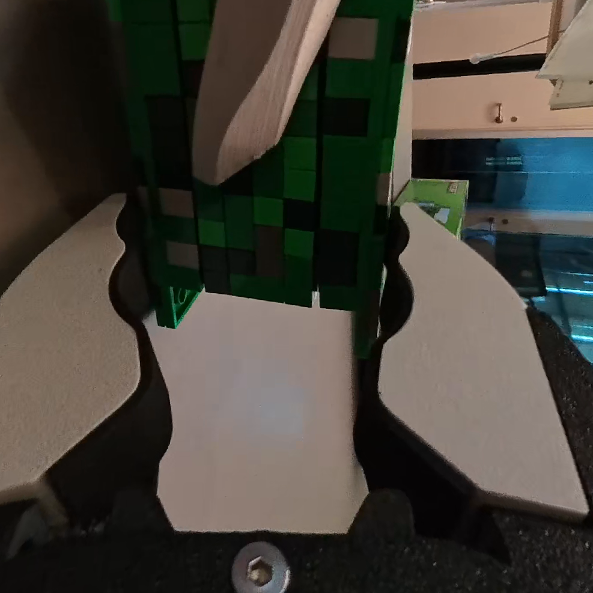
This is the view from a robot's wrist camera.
Please report the distance between the lens and the spot at (182, 311). 156 mm
Please report the distance between the lens and the spot at (11, 250). 104 mm
Please report the distance between the lens and the spot at (376, 295). 129 mm
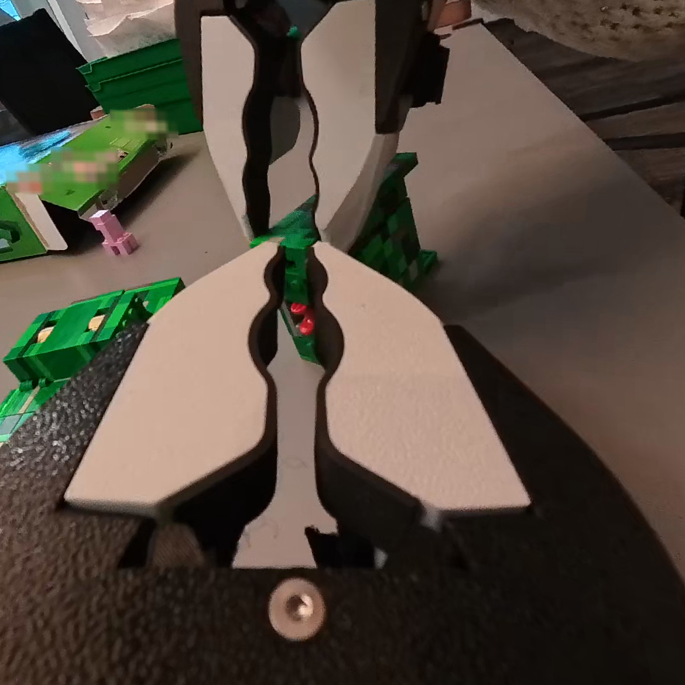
Please report the distance between the lens and the spot at (367, 489). 72 mm
Please report the distance between the lens and the spot at (45, 466). 66 mm
Please report the distance between the lens and the spot at (407, 496). 69 mm
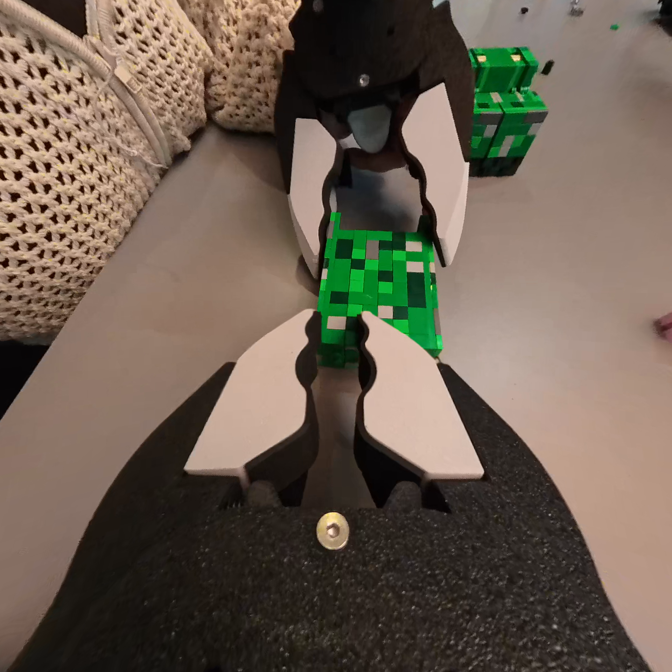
Please report the distance between the lens and the spot at (294, 556). 46 mm
Please report the distance between the lens and the spot at (649, 261). 202 mm
Please report the distance between the lens and the spot at (641, 124). 285 mm
